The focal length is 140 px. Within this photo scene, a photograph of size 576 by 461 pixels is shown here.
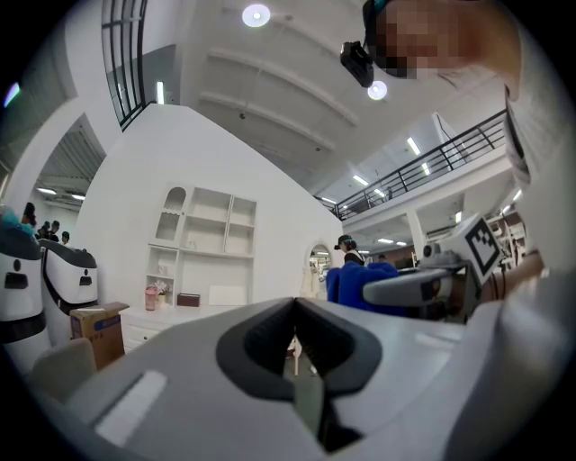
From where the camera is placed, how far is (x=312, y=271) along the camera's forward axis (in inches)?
70.82

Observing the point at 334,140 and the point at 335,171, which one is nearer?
the point at 334,140

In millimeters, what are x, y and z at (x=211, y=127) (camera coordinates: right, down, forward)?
(-1274, -1701, 1702)

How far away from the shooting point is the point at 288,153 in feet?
16.50

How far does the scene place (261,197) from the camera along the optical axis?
1.79 meters

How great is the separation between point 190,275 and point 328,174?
19.479ft

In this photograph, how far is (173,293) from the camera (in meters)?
0.85

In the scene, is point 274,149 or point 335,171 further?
point 335,171

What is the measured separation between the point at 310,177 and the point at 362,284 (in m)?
6.34

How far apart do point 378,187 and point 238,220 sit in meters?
4.41

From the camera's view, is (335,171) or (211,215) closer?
(211,215)

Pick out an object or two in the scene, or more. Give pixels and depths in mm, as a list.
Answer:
- cloth (359, 282): 143 mm

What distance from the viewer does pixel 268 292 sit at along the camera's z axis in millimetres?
1473

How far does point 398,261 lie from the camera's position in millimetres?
5112

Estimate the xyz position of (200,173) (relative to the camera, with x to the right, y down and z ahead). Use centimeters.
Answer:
(-112.4, -72.7, 143.5)

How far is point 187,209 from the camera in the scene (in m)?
1.09

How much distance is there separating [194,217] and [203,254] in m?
0.37

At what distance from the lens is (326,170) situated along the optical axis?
5488mm
